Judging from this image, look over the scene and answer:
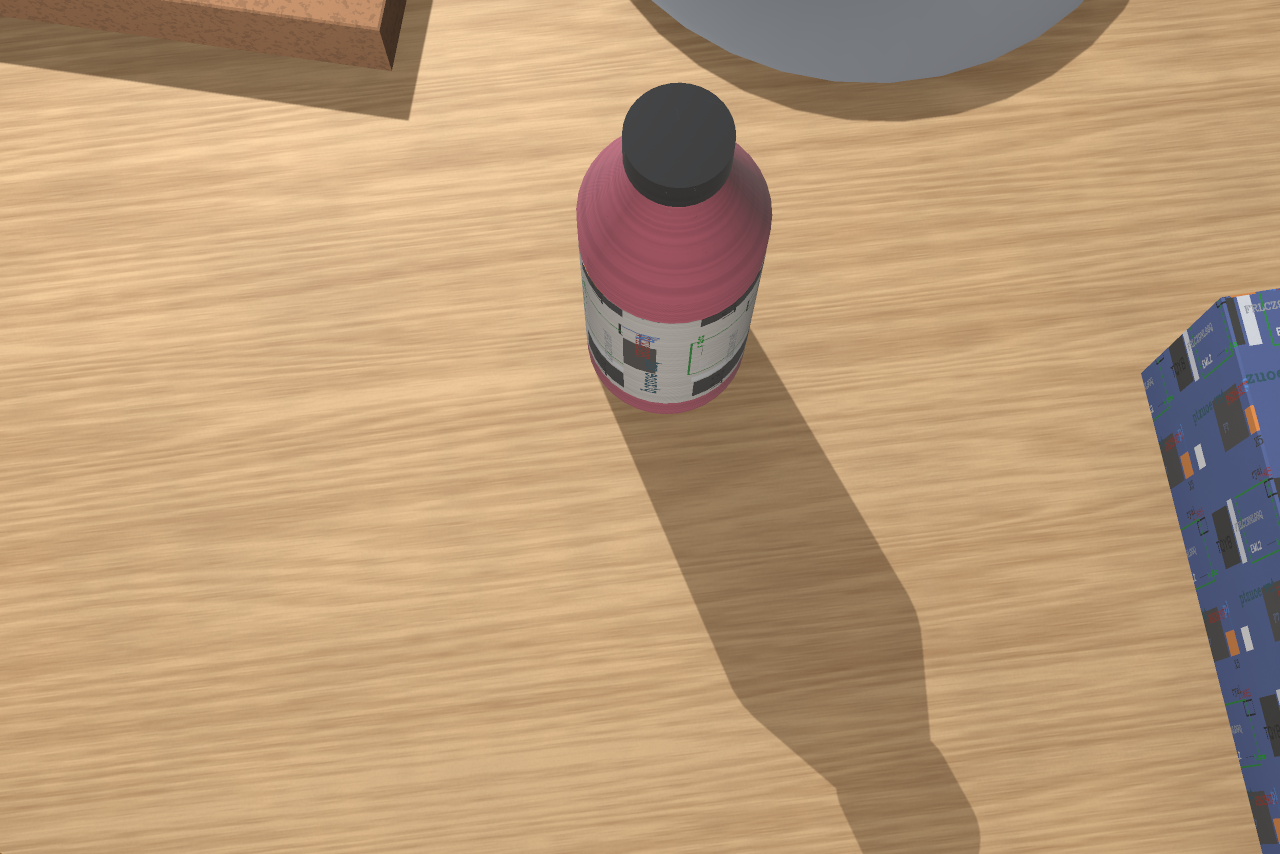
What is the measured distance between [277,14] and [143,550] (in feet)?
0.652

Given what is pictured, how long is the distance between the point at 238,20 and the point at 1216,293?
0.374 meters

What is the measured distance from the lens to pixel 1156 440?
1.938 ft

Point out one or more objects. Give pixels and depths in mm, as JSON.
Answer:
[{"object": "bottle", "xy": [671, 251], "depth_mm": 458}]

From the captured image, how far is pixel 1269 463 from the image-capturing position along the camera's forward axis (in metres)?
0.501

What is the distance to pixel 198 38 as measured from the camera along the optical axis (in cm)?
62.3

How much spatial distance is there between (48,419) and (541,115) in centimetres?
21.2

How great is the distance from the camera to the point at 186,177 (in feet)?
2.017

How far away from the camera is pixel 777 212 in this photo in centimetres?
61.2

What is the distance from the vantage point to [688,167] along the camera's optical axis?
42.8 cm

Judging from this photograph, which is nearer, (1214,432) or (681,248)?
(681,248)

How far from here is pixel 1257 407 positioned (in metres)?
0.505

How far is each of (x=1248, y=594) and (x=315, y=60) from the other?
1.270 feet

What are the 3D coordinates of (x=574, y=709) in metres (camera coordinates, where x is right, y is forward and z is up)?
(-0.023, 0.566, -0.097)

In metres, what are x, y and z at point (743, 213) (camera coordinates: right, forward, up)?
(0.029, 0.462, 0.060)

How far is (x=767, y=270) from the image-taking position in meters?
0.606
